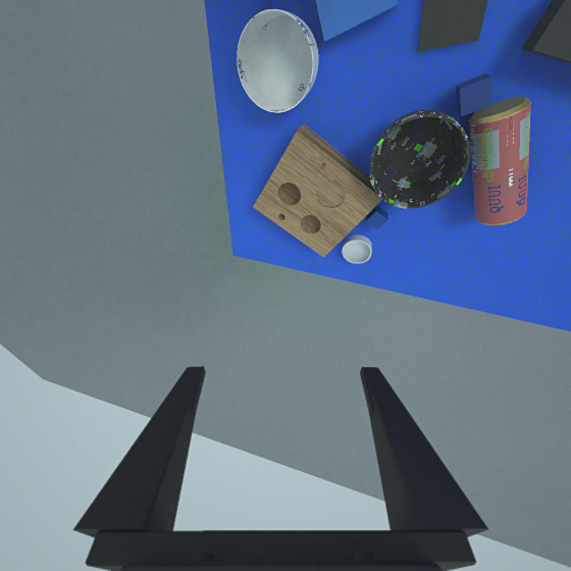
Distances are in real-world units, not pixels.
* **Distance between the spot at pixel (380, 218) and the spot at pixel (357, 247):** 8 cm
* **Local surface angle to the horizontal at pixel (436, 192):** 86 deg
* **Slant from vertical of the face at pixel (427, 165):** 90 deg
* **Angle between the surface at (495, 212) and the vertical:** 68 deg
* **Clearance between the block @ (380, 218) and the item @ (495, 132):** 11 cm
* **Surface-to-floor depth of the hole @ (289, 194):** 2 cm
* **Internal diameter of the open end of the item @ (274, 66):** 9 cm
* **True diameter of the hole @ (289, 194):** 4 cm
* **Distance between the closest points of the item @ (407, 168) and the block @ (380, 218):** 4 cm
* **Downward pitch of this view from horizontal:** 44 deg
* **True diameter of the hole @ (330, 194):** 4 cm
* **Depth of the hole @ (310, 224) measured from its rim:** 2 cm
